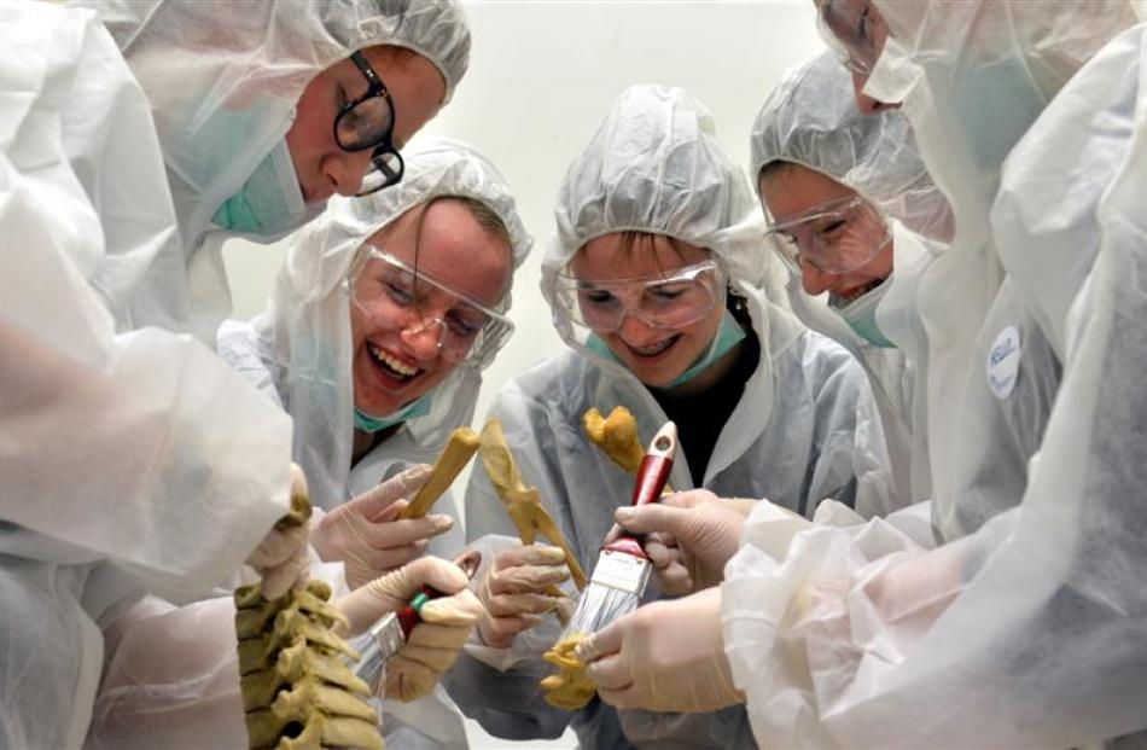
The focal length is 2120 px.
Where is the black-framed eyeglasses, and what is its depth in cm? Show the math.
Pixel: (371, 131)
Edge pixels: (359, 52), (379, 190)
Size in the image = sqrt((379 - 359)**2 + (190 - 52)**2) = 139 px
Actual size ~ 12.4 cm
Depth = focal length * actual size / size in the image = 2120 * 12.4 / 139 = 189.1 cm
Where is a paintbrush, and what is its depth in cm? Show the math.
Pixel: (626, 550)
Edge pixels: (592, 632), (674, 424)
Size in the image = sqrt((674 - 592)**2 + (632 - 424)**2) = 224 px
Actual size ~ 19.6 cm
Depth = focal length * actual size / size in the image = 2120 * 19.6 / 224 = 185.5 cm
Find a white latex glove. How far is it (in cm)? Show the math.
Pixel: (664, 657)
Edge pixels: (582, 660), (723, 652)
Size in the image = sqrt((723 - 582)**2 + (660 - 652)**2) = 141 px
Actual size ~ 11.2 cm
Depth = focal length * actual size / size in the image = 2120 * 11.2 / 141 = 168.4 cm
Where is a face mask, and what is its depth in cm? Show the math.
Pixel: (702, 364)
Edge pixels: (587, 348), (744, 337)
Size in the image = sqrt((744 - 587)**2 + (348 - 337)**2) = 157 px
Actual size ~ 17.1 cm
Depth = focal length * actual size / size in the image = 2120 * 17.1 / 157 = 230.9 cm
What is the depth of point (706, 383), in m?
2.353
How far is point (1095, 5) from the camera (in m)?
1.567
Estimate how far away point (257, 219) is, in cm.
190.3
